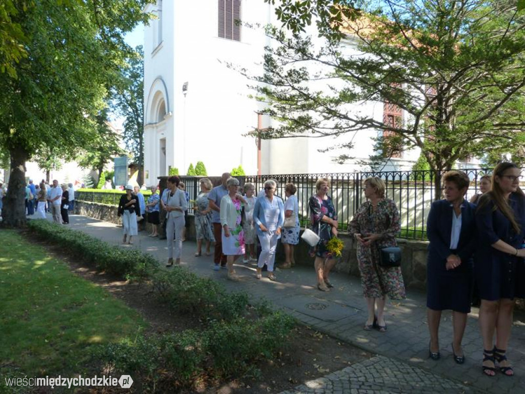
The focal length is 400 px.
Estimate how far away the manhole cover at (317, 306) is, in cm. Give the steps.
Endpoints: (305, 306), (327, 306)
Physical size ≈ 32.9 cm
Size in the image = 327 - 305 = 22 px
Distance = focal length · physical size / size in the image = 400 · 32.9 / 22 = 598.2 cm
